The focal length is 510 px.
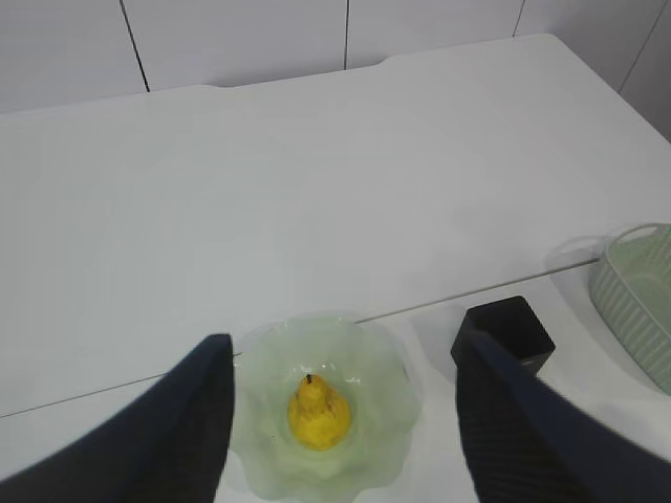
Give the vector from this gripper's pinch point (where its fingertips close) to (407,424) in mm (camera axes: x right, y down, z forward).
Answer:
(76, 178, 449)

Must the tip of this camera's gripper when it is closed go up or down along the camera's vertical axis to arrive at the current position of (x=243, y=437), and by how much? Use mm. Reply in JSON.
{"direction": "down", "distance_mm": 190}

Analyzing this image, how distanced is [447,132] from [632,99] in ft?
2.81

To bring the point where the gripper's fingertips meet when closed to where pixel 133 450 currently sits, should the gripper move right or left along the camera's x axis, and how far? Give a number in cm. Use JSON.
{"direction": "left", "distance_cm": 3.1}

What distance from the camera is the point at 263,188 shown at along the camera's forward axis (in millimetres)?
860

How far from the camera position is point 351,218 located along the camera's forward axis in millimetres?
824

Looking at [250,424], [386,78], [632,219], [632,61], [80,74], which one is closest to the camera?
[250,424]

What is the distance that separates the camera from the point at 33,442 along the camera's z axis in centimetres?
59.2

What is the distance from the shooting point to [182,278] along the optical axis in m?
0.74

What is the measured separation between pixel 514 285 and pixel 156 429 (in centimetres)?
72.9

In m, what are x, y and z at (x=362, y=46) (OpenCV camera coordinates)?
(0.055, -0.391, 1.081)

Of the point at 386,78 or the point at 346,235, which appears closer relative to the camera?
the point at 346,235

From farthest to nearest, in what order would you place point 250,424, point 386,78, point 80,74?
1. point 386,78
2. point 80,74
3. point 250,424

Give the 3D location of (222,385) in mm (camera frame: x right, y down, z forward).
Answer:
(-24, 32, 108)

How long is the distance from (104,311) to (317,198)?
14.07 inches

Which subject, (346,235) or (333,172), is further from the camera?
(333,172)

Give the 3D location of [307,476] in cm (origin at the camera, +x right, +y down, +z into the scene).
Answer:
(-3.1, 26.9, 57.6)

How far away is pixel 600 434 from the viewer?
0.08 m

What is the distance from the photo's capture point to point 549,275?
0.76 metres

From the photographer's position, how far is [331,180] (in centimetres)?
87.5

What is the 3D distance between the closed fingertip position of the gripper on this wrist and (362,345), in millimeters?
525

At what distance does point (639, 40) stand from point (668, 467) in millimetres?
1524

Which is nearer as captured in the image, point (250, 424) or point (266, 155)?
point (250, 424)

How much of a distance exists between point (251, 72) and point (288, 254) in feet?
1.52

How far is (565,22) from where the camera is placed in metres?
1.20

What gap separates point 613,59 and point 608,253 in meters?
0.89

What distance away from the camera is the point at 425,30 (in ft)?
3.60
